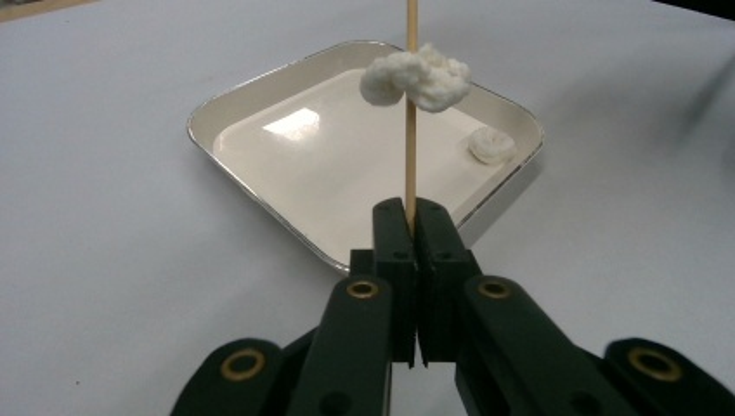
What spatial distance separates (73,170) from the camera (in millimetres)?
192

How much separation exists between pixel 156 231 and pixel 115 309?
0.038 meters

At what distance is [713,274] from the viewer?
168 millimetres

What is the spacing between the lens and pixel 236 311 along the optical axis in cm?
14.6

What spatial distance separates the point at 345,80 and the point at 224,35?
0.118 metres

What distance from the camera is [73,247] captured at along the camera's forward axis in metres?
0.162

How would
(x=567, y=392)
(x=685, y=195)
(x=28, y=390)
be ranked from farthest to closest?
(x=685, y=195), (x=28, y=390), (x=567, y=392)

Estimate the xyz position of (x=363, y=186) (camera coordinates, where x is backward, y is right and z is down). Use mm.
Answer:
(-192, -2, -11)

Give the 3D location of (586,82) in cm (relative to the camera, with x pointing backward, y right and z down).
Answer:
(-27.8, 16.3, -9.4)

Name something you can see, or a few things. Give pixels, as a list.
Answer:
- thin wooden skewer [411, 148]

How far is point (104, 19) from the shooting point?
0.307 meters

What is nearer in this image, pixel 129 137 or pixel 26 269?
pixel 26 269

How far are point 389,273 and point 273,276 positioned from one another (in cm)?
9.1

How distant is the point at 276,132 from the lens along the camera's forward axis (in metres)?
0.217

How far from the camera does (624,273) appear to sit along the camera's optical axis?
0.167m

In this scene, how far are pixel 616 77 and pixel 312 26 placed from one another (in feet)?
0.802

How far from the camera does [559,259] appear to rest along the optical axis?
170 millimetres

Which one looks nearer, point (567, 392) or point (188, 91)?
point (567, 392)
